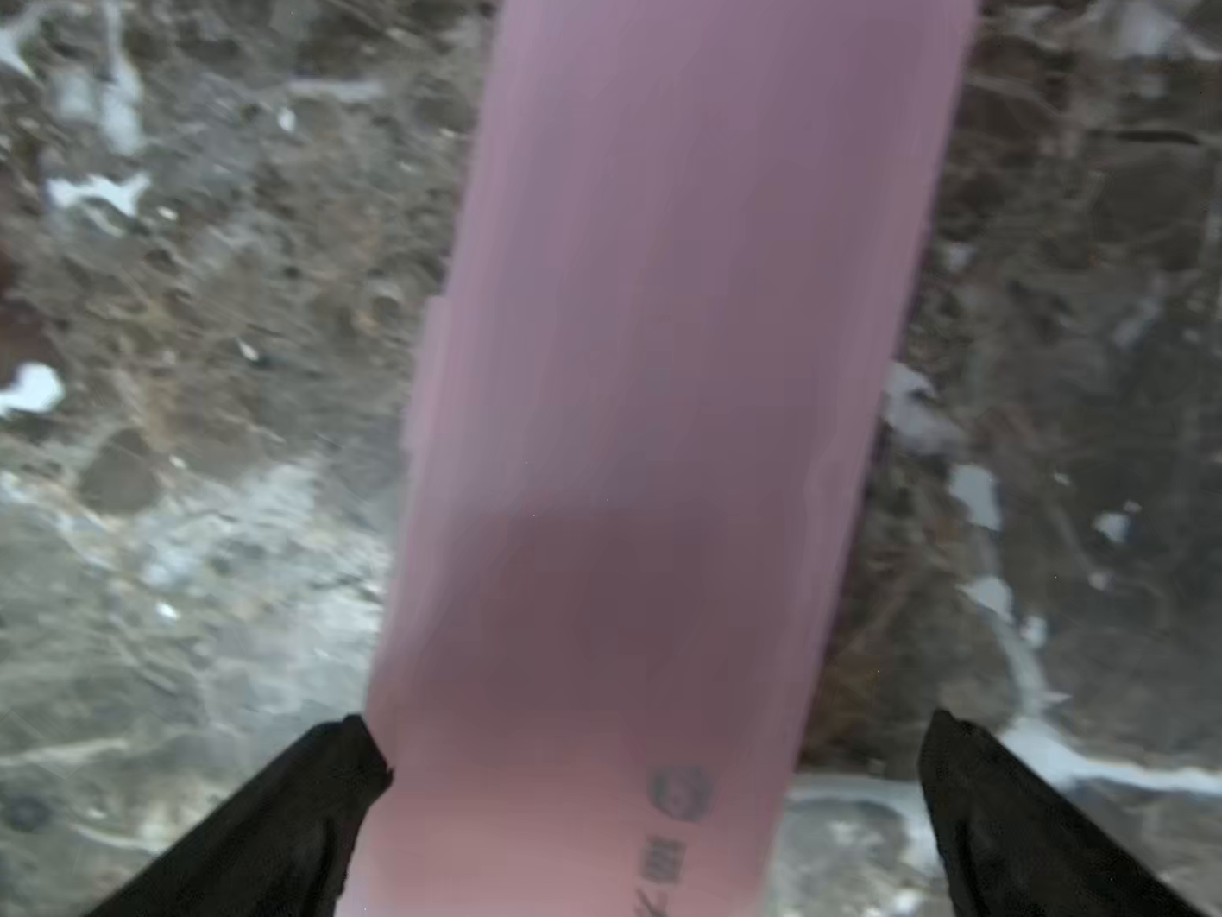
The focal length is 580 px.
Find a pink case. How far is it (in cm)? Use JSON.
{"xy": [734, 34], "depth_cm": 10.8}
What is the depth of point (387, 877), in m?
0.12
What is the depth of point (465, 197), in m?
0.11
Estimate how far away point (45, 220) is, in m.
0.11
